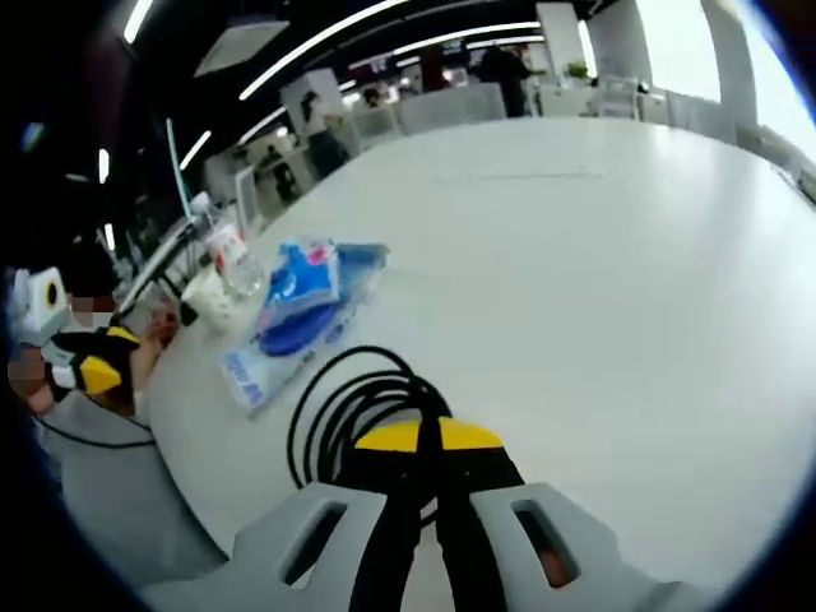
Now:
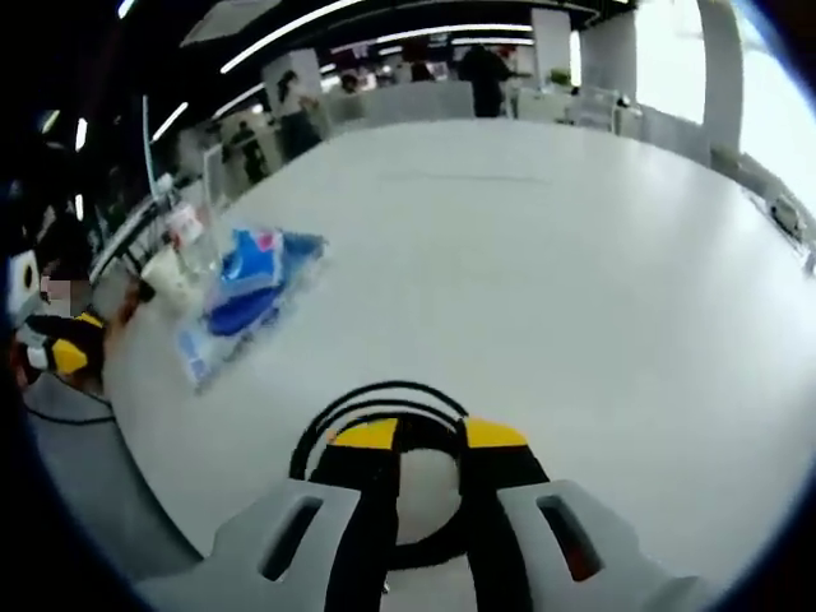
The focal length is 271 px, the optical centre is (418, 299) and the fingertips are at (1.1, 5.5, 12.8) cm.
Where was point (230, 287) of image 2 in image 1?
[286, 305]
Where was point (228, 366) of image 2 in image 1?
[288, 388]
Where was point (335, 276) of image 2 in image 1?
[396, 288]
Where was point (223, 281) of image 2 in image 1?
[278, 299]
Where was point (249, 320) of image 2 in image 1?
[309, 339]
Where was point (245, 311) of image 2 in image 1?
[303, 330]
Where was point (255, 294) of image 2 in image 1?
[312, 311]
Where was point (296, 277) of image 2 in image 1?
[357, 290]
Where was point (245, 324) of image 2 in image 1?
[304, 343]
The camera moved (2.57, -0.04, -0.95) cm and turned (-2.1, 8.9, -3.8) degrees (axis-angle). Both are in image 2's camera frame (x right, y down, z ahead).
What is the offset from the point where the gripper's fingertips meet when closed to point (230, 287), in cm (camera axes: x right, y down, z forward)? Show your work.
Match in image 1: (286, 305)
Lens distortion: too large to triangulate
Depth by eye: about 21.9 cm
Right of the camera: about -18.6 cm
Down from the camera: about -1.2 cm
Offset = (right, down, depth) - fingertips = (-18.6, -1.2, 21.9) - (1.1, 5.5, 12.8) = (-19.7, -6.7, 9.1) cm
Is that point where the fingertips would close? no
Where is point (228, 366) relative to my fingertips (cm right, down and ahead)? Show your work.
Match in image 1: (288, 388)
Lens distortion: too large to triangulate
Depth by eye: about 20.6 cm
Right of the camera: about -18.1 cm
Down from the camera: about 6.4 cm
Offset = (right, down, depth) - fingertips = (-18.1, 6.4, 20.6) - (1.1, 5.5, 12.8) = (-19.2, 0.9, 7.8) cm
Is that point where the fingertips would close? no
